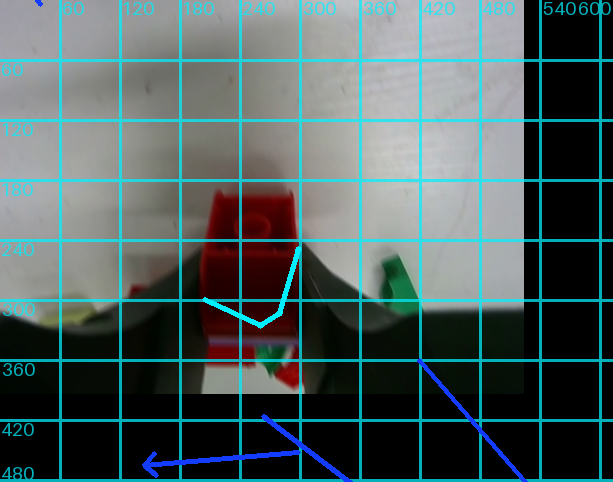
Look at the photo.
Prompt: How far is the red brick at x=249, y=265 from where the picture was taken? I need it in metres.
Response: About 0.115 m

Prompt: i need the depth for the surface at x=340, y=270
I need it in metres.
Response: About 0.179 m

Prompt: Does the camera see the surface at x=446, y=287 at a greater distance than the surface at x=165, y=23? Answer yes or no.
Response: Yes

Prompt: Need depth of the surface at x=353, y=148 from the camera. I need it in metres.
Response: About 0.147 m

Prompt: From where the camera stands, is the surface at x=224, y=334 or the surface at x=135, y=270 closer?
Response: The surface at x=224, y=334

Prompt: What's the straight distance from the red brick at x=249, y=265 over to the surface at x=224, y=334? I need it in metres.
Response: About 0.026 m

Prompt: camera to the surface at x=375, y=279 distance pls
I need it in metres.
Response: About 0.181 m

